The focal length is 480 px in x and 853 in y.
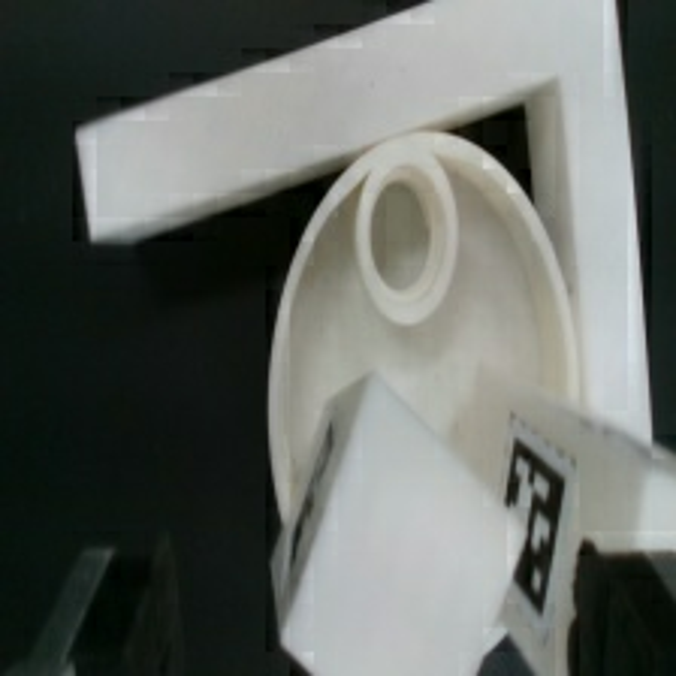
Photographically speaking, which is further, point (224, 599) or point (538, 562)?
point (224, 599)

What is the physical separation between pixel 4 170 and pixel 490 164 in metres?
0.178

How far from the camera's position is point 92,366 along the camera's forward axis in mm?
185

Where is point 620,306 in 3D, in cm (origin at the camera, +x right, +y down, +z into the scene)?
(8.9, -0.5, 15.3)

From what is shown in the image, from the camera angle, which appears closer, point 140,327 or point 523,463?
point 523,463

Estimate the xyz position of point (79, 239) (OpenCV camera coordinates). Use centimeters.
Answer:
(-10.0, -2.0, 18.3)

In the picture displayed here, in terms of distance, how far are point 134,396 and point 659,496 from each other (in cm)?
17.0

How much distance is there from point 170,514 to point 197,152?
3.31 inches

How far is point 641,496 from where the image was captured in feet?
0.330

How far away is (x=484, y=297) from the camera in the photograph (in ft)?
0.575

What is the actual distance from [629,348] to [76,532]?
20.4 cm

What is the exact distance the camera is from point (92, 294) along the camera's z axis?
184 millimetres

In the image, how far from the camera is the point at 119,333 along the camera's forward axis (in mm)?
184

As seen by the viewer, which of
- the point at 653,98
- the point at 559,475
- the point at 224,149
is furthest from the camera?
the point at 653,98

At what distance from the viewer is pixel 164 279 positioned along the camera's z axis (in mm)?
183

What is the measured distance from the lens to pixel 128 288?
0.183m

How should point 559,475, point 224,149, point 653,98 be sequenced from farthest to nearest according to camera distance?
point 653,98, point 224,149, point 559,475

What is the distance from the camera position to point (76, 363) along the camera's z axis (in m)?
0.185

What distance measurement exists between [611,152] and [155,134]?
5.63 inches

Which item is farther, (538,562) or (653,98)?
(653,98)

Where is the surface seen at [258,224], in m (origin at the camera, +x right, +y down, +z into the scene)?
(-0.032, -0.023, 0.182)

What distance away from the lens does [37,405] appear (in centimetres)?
18.6

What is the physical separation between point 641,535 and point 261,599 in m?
0.135
